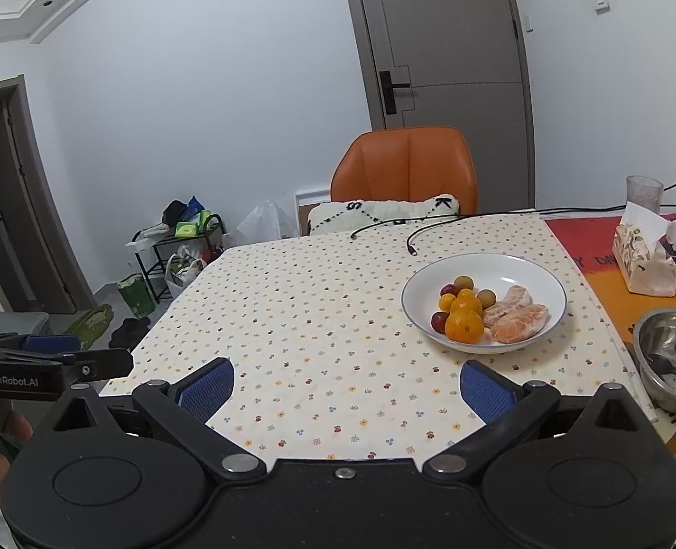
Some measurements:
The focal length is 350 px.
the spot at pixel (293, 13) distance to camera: 1.52 metres.
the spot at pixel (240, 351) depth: 0.47 metres.
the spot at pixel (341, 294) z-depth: 0.55 metres.
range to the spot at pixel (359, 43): 1.57 metres.
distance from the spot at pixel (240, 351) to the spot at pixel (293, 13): 1.85 metres.
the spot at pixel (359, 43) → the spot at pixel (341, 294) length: 1.60 metres.
